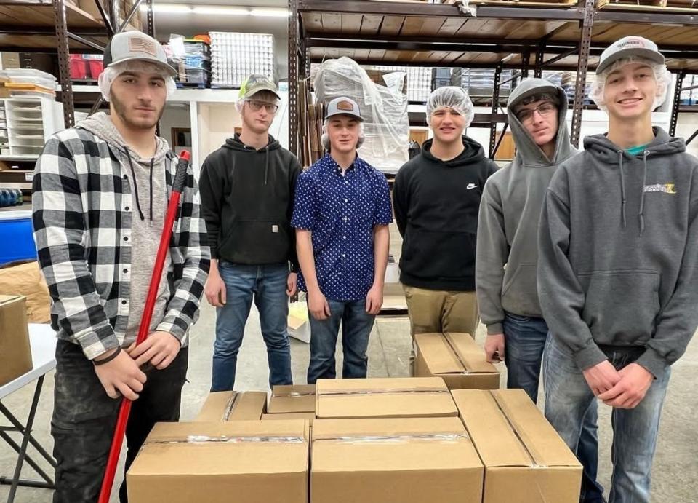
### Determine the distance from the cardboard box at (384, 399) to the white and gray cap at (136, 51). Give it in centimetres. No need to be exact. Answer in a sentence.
The 3D distance between the cardboard box at (384, 399) and the white and gray cap at (136, 51) comes to 117 centimetres.

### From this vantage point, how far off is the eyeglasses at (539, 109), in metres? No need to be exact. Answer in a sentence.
The eyeglasses at (539, 109) is at a depth of 1.96 metres.

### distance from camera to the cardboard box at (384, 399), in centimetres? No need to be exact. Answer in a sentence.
The cardboard box at (384, 399) sits 174 centimetres from the camera.

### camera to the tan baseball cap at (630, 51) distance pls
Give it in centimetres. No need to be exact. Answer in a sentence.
The distance from the camera to the tan baseball cap at (630, 51) is 156 centimetres.

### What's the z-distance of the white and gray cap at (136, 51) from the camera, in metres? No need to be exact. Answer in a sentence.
Relative to the camera, the white and gray cap at (136, 51) sits at a depth of 1.48 metres.

